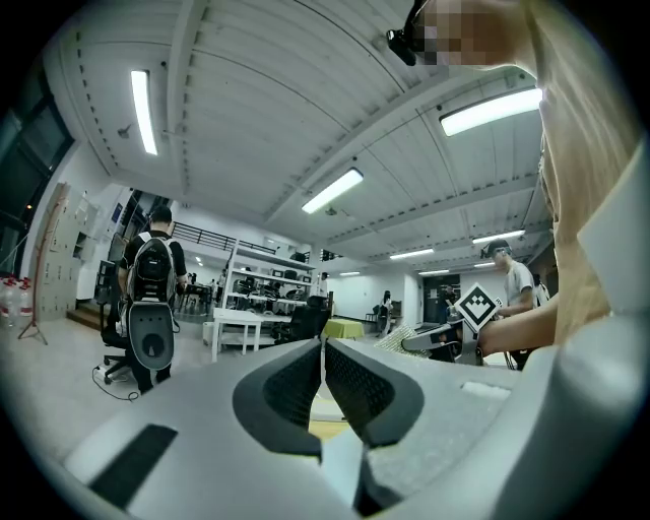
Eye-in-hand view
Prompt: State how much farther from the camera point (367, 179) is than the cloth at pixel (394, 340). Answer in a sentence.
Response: The distance from the camera to point (367, 179) exceeds that to the cloth at pixel (394, 340) by 1.88 meters.

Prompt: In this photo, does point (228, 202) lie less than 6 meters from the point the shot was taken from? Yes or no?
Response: yes

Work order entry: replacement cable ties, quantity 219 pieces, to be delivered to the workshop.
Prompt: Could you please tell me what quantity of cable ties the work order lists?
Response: The work order lists 219 pieces.

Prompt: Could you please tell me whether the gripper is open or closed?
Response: Nearly closed, tips almost touching.

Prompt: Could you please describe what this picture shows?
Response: It is a fisheye view from a gripper in a large, brightly lit indoor workspace, with several people, white shelving, a white table and ceiling lights in view.

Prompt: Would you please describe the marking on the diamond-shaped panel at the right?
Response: It has a black and white square-patterned marker on it.

